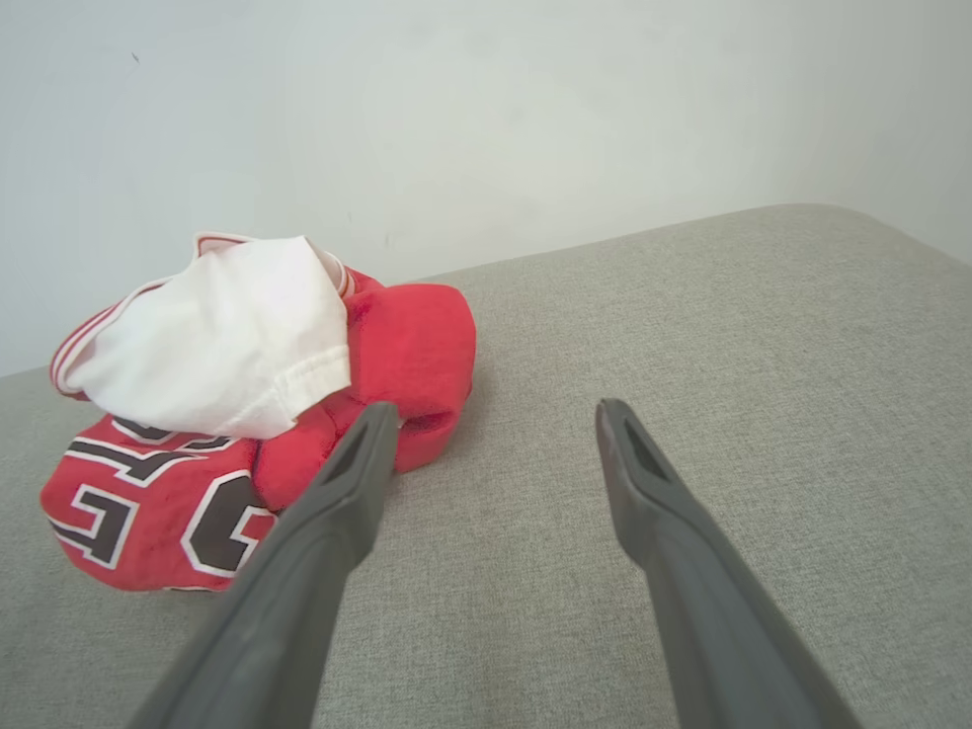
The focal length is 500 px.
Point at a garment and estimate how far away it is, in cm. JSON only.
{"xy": [250, 405], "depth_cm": 20.3}
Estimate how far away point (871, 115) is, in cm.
56.5
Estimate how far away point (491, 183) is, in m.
0.591
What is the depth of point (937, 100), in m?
0.556
